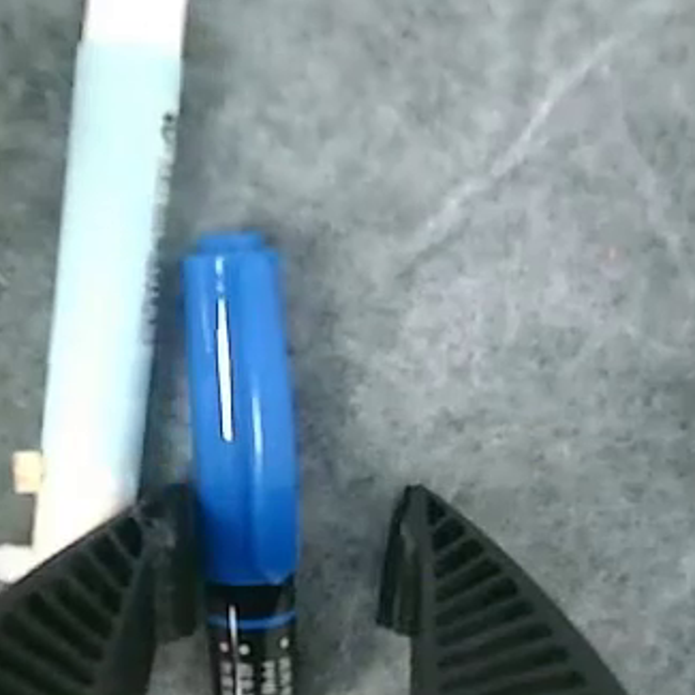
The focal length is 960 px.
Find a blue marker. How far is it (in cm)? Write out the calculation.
Position in the image: (236, 332)
Edges: (204, 558), (298, 552)
Span in pixels = √((298 − 204)² + (558 − 552)²) = 94 px
Actual span ≈ 1.1 cm
Distance = focal length × actual span / span in pixels = 960 × 1.1 / 94 = 11.2 cm
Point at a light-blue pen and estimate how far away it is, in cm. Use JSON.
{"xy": [127, 86], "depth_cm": 10.7}
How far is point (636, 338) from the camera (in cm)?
12.1
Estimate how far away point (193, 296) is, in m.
0.112
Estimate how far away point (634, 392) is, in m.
0.122
